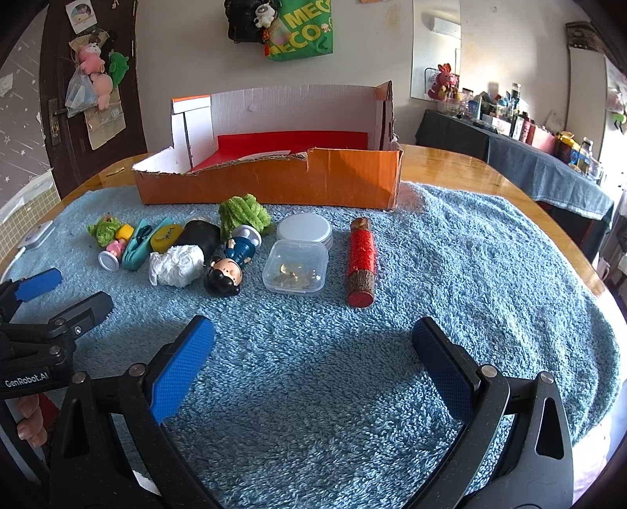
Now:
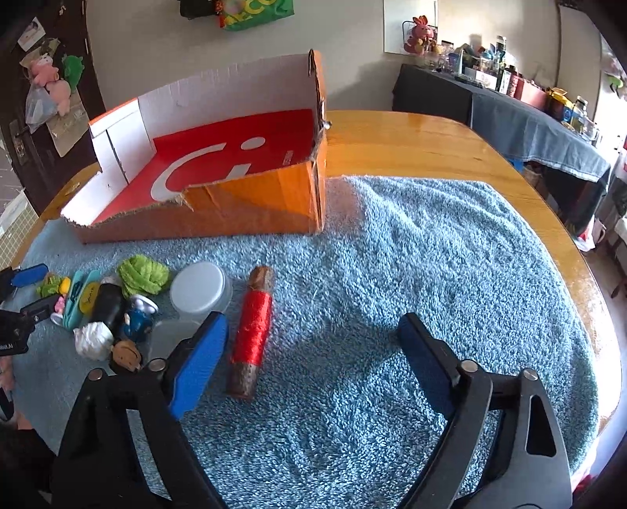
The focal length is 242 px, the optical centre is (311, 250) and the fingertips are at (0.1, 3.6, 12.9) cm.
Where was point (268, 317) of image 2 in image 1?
[374, 247]
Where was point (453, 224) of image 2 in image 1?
[484, 218]
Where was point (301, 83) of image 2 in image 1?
[364, 110]
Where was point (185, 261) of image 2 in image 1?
[281, 216]
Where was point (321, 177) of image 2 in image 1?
[401, 168]
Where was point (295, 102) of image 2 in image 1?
[354, 125]
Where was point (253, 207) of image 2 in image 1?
[353, 179]
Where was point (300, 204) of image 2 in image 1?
[387, 183]
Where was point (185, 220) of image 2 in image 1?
[277, 190]
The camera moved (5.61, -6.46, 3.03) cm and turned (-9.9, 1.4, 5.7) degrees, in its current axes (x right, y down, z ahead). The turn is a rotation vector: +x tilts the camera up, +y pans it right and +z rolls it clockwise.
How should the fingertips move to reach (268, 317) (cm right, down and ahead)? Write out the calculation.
Match in image 1: (374, 247)
Lens distortion: small
Without the rotation = (374, 247) rotated by (9.9, -1.4, -5.7) degrees = (366, 199)
Parallax in y = 199 − 317 = -118 px
Pixels from centre = 199 − 250 = -51 px
Depth = (focal length × move down − pixels from centre × move ahead) ÷ parallax = (242 × (-6.46) − (-51) × 3.03) ÷ (-118) = (-1563.32 − (-154.53)) ÷ (-118) = -1408.79 ÷ (-118) = 11.9 cm
Right of the camera = (x − centre x) × depth ÷ focal length = (268 − 311) × 11.9 ÷ 242 = -2.1 cm
Down from the camera = (y − centre y) × depth ÷ focal length = (317 − 250) × 11.9 ÷ 242 = 3.3 cm
From the fingertips = (right, down, depth) − fingertips = (-2.1, 3.3, 11.9) − (0.1, 3.6, 12.9) = (-2.2, -0.3, -1.0) cm
Between the fingers? maybe
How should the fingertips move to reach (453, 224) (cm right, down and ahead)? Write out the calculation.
Match in image 1: (484, 218)
Lens distortion: too large to triangulate
Estimated depth ≈ 16.3 cm
Right of the camera ≈ 11.0 cm
Down from the camera ≈ -2.0 cm
From the fingertips = (right, down, depth) − fingertips = (11.0, -2.0, 16.3) − (0.1, 3.6, 12.9) = (10.9, -5.6, 3.4) cm
Between the fingers? no
